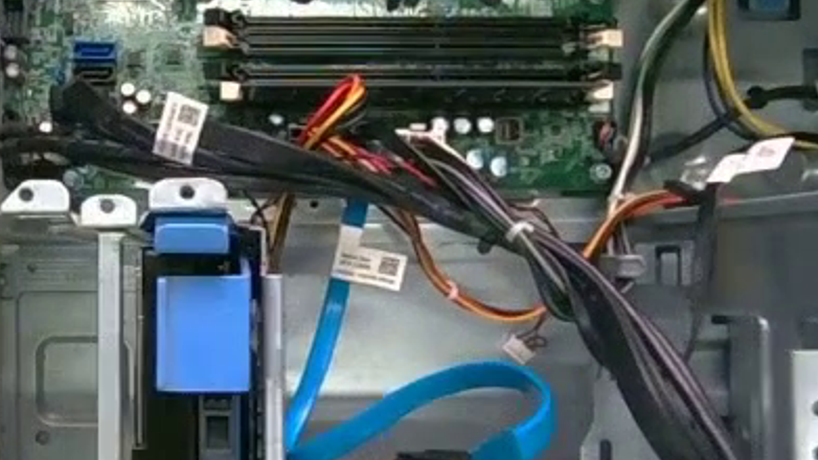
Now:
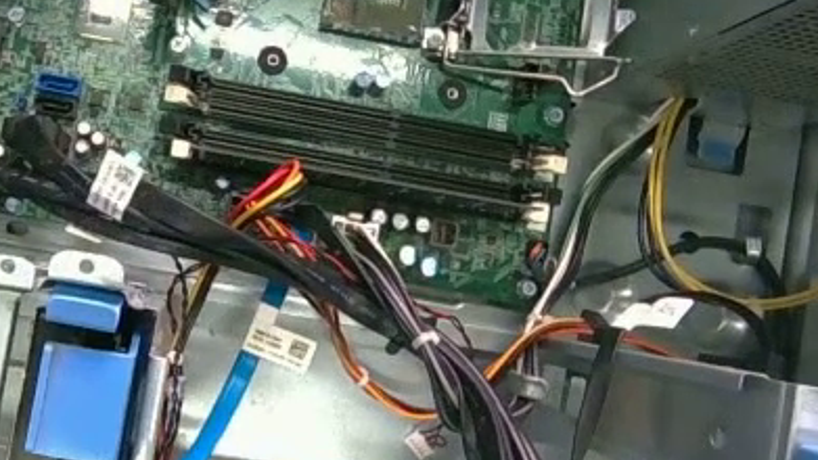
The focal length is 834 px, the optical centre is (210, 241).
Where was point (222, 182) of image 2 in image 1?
[276, 118]
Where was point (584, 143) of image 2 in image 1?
[632, 17]
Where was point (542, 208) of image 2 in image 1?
[606, 84]
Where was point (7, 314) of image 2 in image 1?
[114, 256]
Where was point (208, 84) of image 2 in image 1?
[243, 23]
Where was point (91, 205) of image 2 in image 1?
[158, 155]
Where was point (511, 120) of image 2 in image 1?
[555, 4]
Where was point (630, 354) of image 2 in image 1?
[736, 203]
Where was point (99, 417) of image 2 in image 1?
[224, 341]
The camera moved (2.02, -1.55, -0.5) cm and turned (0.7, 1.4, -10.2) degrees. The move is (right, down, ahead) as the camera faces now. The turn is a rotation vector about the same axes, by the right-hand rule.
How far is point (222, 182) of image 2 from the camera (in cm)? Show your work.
In image 1: (276, 118)
Lens distortion: small
Without the rotation = (276, 118) rotated by (-0.7, -1.4, 10.2) degrees = (275, 140)
Shift in x = 275 - 222 = 53 px
Pixels from centre = 275 - 210 = 65 px
Depth = (focal length × move right - pixels from centre × move ahead) / shift = (834 × 2.02 - 65 × (-0.5)) / 53 = (1684.68 - (-32.5)) / 53 = 1717.18 / 53 = 32.4 cm
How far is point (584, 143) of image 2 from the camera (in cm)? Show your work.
In image 1: (632, 17)
Lens distortion: small
Without the rotation = (632, 17) rotated by (-0.7, -1.4, 10.2) degrees = (637, 106)
Shift in x = 637 - 584 = 53 px
Pixels from centre = 637 - 210 = 427 px
Depth = (focal length × move right - pixels from centre × move ahead) / shift = (834 × 2.02 - 427 × (-0.5)) / 53 = (1684.68 - (-213.5)) / 53 = 1898.18 / 53 = 35.8 cm
